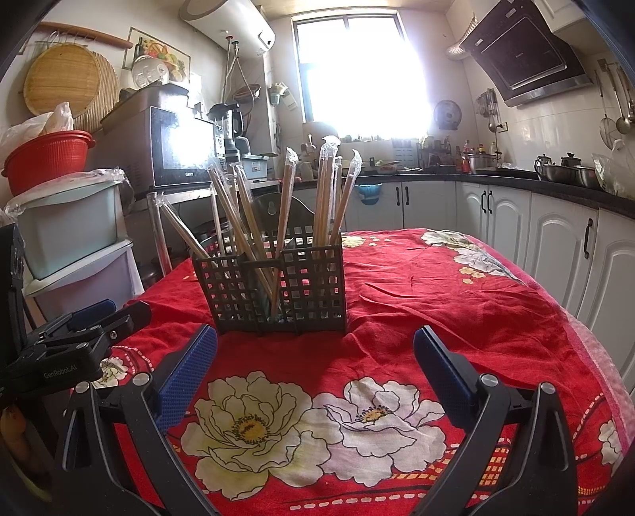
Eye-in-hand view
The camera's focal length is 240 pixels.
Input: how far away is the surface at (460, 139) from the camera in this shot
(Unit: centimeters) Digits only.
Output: 172.2
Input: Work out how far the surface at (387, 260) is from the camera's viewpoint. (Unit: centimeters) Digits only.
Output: 45.4
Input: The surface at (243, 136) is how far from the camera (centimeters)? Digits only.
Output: 170.7
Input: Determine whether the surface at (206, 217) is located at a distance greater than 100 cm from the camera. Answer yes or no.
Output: yes
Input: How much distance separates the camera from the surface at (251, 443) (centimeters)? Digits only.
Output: 14.3
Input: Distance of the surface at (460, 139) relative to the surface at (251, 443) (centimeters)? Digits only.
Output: 242.7
